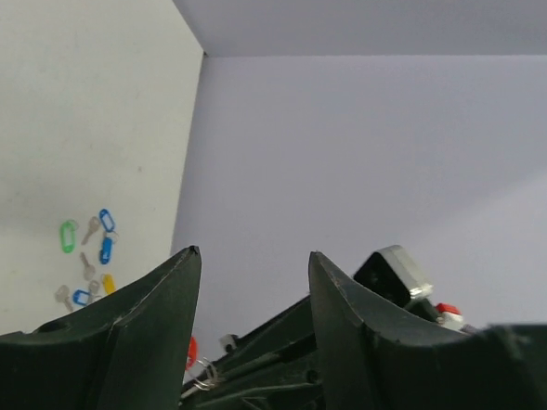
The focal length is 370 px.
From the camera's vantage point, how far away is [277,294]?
2.807 feet

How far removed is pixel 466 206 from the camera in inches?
32.30

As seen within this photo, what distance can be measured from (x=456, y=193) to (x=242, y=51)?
2.093 ft

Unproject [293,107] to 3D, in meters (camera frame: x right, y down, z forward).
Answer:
(0.052, -0.249, 0.939)

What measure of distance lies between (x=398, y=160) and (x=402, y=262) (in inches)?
26.13

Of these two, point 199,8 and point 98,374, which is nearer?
point 98,374

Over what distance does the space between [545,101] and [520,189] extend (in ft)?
0.696

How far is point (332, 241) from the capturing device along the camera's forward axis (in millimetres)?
857

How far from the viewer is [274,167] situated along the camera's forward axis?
3.009ft

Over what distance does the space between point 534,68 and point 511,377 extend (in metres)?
1.055

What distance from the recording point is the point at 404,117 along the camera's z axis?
2.899ft

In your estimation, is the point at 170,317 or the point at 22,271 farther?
the point at 22,271

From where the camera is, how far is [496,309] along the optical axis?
2.524ft

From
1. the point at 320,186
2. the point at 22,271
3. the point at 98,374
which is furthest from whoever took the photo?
the point at 320,186

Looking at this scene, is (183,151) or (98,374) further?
(183,151)

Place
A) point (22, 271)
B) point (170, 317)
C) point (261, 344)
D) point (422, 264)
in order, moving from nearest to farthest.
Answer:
point (170, 317)
point (261, 344)
point (22, 271)
point (422, 264)

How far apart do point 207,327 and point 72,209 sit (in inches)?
17.91

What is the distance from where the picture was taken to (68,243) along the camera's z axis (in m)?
0.547

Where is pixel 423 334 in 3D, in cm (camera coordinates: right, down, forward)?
(2.8, 2.4, 6.8)

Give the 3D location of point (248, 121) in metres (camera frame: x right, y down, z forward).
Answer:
(-0.065, -0.215, 0.953)

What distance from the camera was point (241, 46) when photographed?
948mm

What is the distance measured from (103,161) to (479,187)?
0.780 metres

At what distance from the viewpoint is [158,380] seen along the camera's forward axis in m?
0.093
